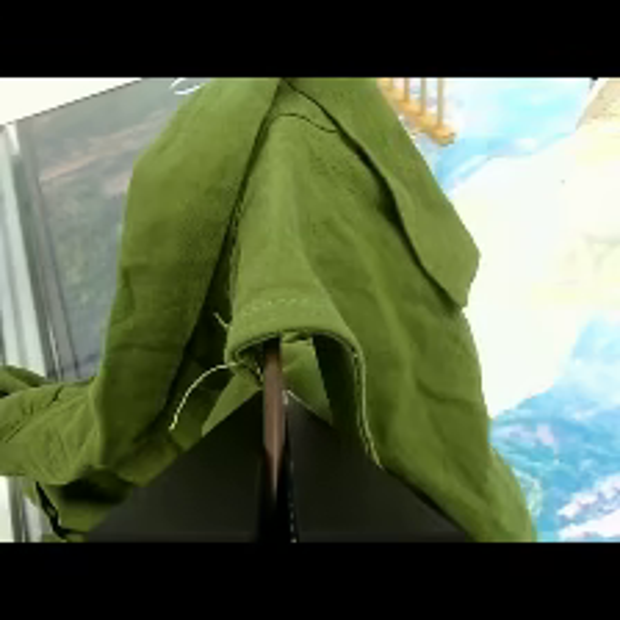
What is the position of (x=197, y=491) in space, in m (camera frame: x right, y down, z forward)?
(-0.012, 0.026, 0.110)

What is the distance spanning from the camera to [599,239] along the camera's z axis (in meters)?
0.567

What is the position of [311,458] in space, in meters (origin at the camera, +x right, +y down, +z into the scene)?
(0.008, 0.021, 0.118)

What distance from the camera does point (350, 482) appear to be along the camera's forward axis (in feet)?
0.351

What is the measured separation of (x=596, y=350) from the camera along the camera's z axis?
1.700 ft

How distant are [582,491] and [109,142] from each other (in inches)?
30.72

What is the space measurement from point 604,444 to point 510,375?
0.086 m

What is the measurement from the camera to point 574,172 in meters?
0.625

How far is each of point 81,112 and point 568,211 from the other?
30.16 inches

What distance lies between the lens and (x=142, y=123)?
96.3 centimetres

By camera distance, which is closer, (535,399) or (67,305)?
(535,399)

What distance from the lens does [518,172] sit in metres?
0.638

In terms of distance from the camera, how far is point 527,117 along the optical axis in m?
0.776

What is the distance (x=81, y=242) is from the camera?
30.24 inches

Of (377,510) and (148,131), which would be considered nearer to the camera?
(377,510)

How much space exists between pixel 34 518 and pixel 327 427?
43.2 centimetres

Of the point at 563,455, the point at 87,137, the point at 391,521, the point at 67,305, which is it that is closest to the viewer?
the point at 391,521

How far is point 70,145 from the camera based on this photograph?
0.952 meters

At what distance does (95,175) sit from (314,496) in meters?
0.848

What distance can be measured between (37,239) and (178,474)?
0.740 meters

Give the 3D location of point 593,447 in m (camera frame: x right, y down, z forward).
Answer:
(0.236, 0.076, 0.464)

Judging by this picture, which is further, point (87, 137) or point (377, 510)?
point (87, 137)

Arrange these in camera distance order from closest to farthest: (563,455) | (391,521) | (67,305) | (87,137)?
(391,521)
(563,455)
(67,305)
(87,137)
